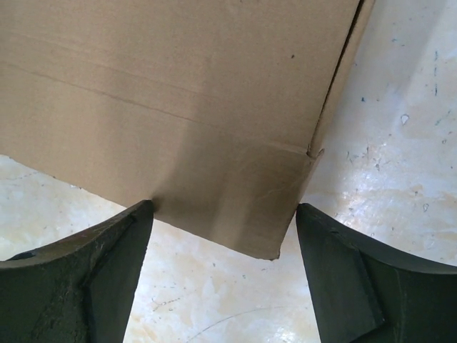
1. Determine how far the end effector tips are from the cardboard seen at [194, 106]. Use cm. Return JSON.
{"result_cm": 5.6}
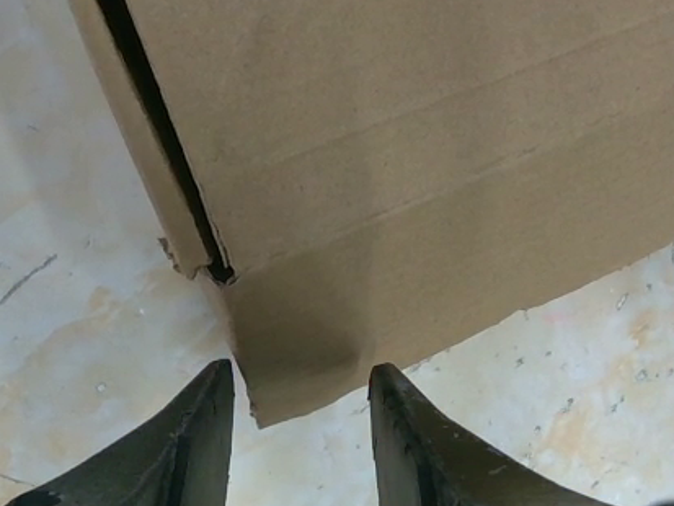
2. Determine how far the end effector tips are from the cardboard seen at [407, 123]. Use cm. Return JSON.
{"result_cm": 6.2}
